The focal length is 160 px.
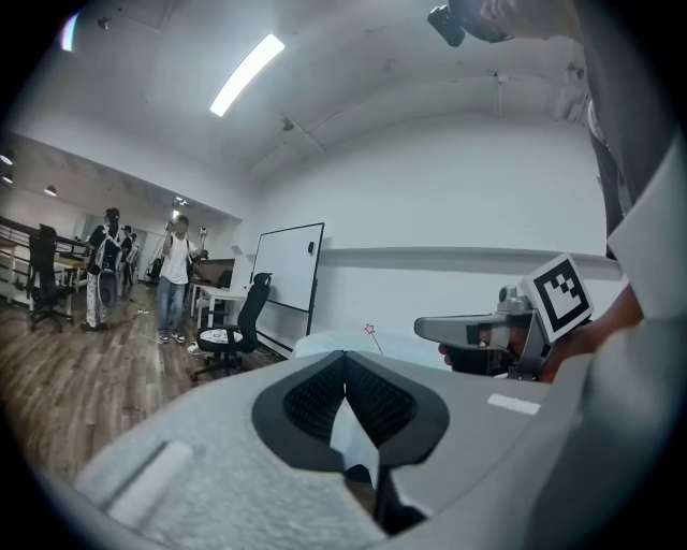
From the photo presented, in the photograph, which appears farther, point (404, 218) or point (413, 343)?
point (404, 218)

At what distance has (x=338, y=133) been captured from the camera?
1.881 metres

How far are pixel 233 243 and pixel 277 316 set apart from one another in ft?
6.188

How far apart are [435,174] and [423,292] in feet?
3.618

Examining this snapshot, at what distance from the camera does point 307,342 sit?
897 millimetres

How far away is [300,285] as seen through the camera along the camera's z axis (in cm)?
164.2

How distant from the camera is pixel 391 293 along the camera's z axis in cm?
145.4

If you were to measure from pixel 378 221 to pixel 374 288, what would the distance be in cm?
64.2

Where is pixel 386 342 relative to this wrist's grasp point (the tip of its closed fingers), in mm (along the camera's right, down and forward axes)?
(296, 444, 981)

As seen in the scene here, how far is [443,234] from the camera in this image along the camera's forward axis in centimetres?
115.3

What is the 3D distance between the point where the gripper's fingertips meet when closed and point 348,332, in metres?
1.210

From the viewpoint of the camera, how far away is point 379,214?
1494 mm

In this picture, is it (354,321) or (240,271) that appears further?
(240,271)

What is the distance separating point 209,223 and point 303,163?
4.379 meters

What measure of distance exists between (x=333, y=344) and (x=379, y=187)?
152.3cm

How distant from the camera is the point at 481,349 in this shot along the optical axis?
0.441 ft

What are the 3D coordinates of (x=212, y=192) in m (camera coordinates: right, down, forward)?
(-2.391, -1.448, 2.266)

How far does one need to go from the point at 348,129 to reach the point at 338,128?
5.23 inches

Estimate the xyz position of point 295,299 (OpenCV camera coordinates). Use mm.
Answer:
(-510, 274, 1639)

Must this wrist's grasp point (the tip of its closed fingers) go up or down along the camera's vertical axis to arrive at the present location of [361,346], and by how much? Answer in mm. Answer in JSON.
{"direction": "down", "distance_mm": 402}

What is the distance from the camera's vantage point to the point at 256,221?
286.7 cm

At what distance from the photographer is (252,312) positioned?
1.508 meters

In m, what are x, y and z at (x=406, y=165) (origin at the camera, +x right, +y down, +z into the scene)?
(0.634, -1.103, 1.433)

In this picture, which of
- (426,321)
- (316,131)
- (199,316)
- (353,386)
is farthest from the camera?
(199,316)

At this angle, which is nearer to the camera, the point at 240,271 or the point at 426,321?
the point at 426,321

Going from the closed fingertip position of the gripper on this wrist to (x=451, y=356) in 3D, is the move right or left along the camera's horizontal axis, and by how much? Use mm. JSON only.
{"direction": "right", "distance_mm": 126}

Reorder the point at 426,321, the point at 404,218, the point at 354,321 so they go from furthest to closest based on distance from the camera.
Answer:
the point at 354,321
the point at 404,218
the point at 426,321
